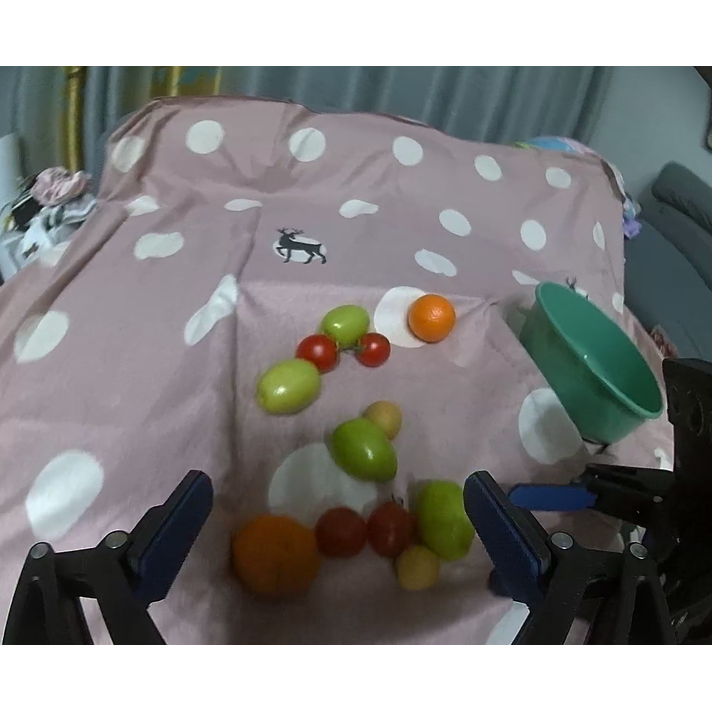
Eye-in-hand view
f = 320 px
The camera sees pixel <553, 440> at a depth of 22.6 cm.
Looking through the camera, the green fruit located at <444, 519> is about 15.3 cm away.
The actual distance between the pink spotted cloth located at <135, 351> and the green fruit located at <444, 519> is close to 26.2 cm.
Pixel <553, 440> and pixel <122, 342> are 38.2 cm apart.
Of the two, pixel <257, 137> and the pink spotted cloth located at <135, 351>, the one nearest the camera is the pink spotted cloth located at <135, 351>.
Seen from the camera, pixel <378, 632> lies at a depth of 11.6 cm.
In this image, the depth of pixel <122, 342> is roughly 22.0 cm.
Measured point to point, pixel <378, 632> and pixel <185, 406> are 17.4 cm apart.
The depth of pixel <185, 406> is 17.4 cm.
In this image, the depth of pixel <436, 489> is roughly 16.8 cm.
